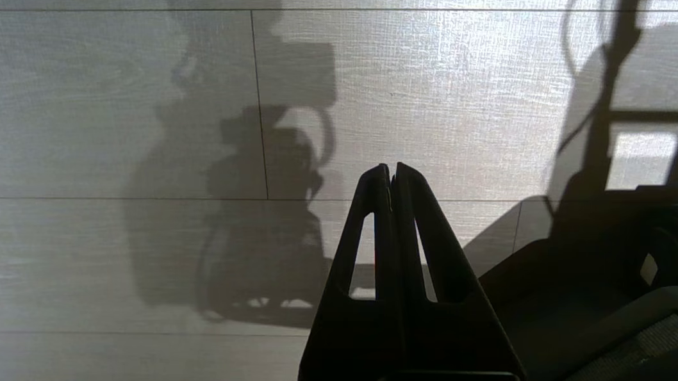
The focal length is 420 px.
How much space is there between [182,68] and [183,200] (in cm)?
14.4

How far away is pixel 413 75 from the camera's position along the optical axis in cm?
40.4

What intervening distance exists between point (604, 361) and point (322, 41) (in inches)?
13.83

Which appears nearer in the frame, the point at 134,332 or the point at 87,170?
the point at 87,170

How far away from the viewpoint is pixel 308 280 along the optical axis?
1.660ft

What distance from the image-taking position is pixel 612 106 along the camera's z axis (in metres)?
0.403

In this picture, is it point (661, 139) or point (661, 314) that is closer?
point (661, 314)

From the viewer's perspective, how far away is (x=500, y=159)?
17.02 inches

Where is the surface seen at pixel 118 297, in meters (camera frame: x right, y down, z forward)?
(-0.279, 0.135, 0.536)

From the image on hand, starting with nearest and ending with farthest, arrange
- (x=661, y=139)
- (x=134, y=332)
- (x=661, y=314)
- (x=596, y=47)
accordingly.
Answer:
(x=661, y=314), (x=596, y=47), (x=661, y=139), (x=134, y=332)

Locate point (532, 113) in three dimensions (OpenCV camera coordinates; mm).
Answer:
(194, -78, 411)

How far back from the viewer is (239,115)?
1.411 feet

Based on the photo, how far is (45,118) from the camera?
44.5 centimetres

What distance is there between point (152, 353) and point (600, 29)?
2.128 feet

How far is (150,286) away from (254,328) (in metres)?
0.139

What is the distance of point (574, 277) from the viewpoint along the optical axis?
0.482m

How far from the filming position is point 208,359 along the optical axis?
571 millimetres

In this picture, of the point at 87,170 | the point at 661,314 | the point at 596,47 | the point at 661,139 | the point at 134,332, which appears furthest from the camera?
the point at 134,332

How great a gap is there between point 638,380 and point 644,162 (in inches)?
10.10

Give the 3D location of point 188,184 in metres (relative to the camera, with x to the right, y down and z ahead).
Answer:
(-0.164, -0.007, 0.464)

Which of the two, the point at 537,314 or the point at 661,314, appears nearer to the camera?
the point at 661,314

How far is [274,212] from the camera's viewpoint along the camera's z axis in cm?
47.1

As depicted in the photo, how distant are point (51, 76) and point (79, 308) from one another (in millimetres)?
297
